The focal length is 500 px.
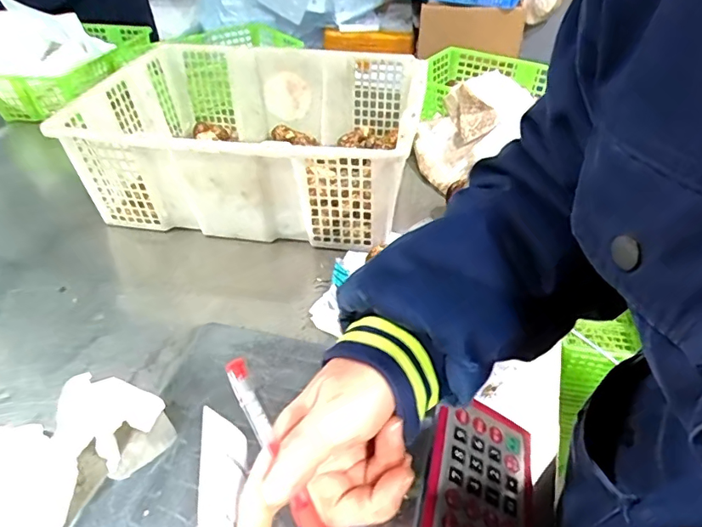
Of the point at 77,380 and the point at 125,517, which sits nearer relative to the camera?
the point at 125,517

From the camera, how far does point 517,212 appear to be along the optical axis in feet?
1.020

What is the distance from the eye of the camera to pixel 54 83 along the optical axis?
91.3 centimetres

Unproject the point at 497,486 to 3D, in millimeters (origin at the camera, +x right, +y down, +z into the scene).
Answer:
(116, 176, 397)

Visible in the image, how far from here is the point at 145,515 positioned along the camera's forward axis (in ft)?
1.091

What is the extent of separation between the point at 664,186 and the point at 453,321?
0.417 feet

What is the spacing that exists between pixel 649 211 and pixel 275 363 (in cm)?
31.6

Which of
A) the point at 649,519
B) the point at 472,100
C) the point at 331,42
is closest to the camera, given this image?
the point at 649,519

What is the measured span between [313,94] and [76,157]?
386 mm

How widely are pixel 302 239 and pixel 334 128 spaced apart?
0.268 meters

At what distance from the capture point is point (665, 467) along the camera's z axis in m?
0.294

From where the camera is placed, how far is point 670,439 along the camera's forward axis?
30.1 centimetres

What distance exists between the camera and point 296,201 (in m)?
0.646

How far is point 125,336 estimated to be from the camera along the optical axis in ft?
1.921

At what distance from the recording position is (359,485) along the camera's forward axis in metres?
0.269

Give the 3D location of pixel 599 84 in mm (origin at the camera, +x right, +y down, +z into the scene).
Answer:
(105, -76, 212)

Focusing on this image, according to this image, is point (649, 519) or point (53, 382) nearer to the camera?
point (649, 519)

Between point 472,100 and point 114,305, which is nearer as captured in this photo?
point 114,305

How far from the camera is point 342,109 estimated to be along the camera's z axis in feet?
2.809

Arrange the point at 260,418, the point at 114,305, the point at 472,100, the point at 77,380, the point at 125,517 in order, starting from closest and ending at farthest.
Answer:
the point at 260,418 → the point at 125,517 → the point at 77,380 → the point at 114,305 → the point at 472,100

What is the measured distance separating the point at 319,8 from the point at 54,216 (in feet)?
4.825

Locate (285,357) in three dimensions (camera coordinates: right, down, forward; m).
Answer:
(-0.056, 0.081, 0.431)

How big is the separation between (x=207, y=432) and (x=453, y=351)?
0.465ft
